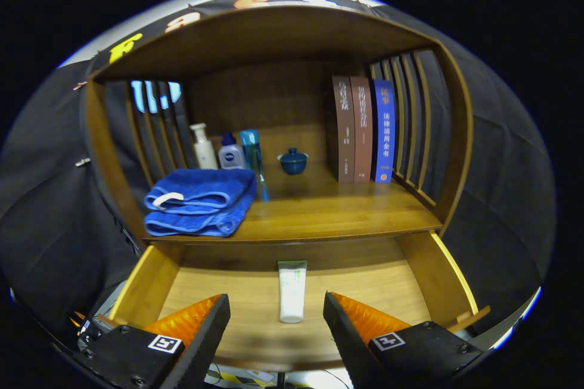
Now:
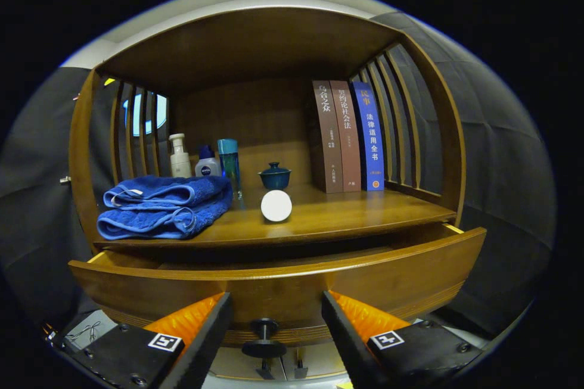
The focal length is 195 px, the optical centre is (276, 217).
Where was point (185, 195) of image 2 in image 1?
[222, 200]
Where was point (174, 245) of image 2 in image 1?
[219, 241]
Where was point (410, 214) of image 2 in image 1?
[405, 222]
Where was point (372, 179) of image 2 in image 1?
[381, 172]
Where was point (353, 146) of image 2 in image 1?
[366, 143]
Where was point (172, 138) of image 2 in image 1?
[194, 128]
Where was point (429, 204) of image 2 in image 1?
[424, 209]
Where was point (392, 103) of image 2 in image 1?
[410, 105]
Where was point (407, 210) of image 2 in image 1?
[403, 217]
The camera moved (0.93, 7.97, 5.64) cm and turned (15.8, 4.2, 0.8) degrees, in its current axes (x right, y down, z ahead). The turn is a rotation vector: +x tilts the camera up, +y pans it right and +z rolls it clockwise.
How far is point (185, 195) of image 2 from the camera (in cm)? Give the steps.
Match in image 1: (222, 200)
Lens distortion: too large to triangulate
Estimated depth ≈ 22.1 cm
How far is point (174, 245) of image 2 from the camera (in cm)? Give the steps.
Match in image 1: (219, 241)
Lens distortion: too large to triangulate
Estimated depth ≈ 19.1 cm
